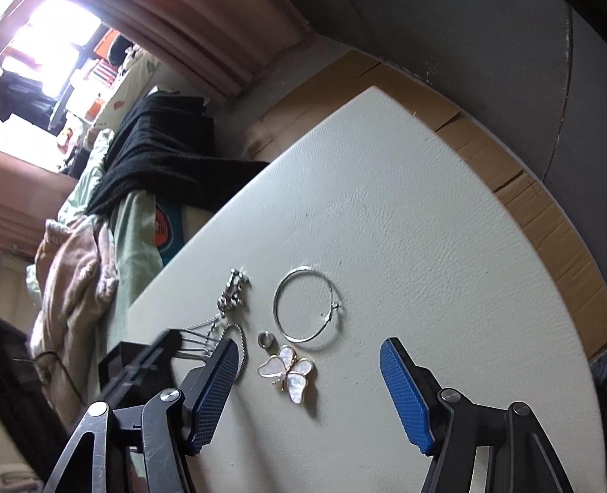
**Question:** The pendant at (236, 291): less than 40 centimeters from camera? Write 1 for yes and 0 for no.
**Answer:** 1

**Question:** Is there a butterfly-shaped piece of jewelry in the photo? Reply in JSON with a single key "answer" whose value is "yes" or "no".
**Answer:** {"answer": "yes"}

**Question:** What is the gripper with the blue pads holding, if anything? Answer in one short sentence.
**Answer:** The gripper is not holding anything.

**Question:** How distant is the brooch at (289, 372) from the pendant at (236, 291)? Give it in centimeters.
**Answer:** about 8.2 centimeters

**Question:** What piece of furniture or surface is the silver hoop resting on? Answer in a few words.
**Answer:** A white table

